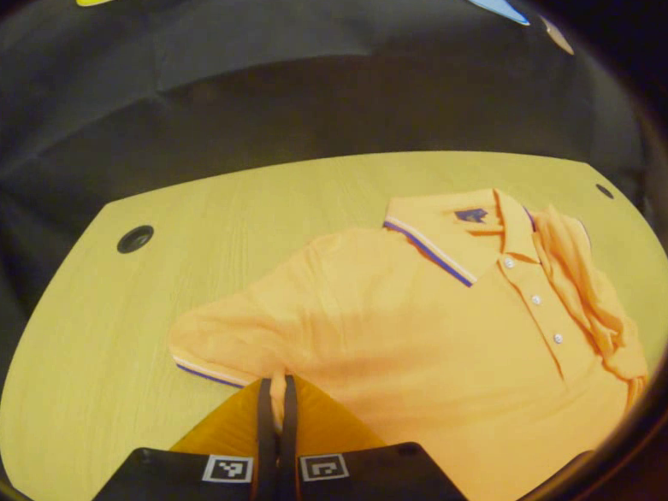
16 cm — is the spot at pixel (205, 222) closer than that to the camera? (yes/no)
No
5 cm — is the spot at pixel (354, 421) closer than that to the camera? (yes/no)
No
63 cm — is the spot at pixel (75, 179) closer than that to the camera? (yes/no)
Yes
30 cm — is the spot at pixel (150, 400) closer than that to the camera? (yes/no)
Yes
